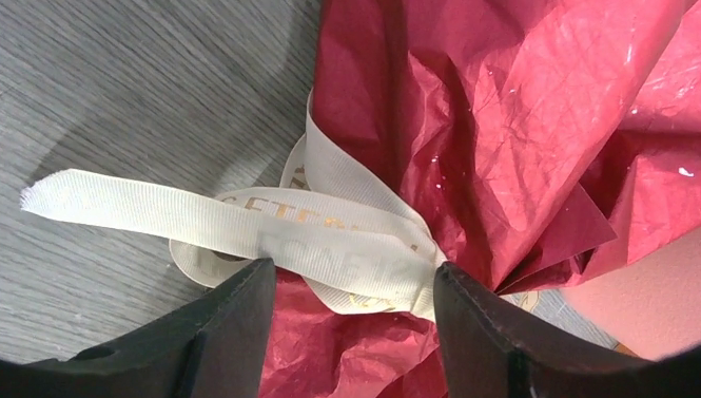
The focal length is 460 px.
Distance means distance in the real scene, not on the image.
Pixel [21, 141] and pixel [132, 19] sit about 48 mm from each other.
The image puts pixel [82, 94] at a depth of 136 mm.
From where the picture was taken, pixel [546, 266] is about 150 mm away.
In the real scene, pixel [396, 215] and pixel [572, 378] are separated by 84 mm, point to point.
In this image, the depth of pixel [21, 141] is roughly 134 mm.
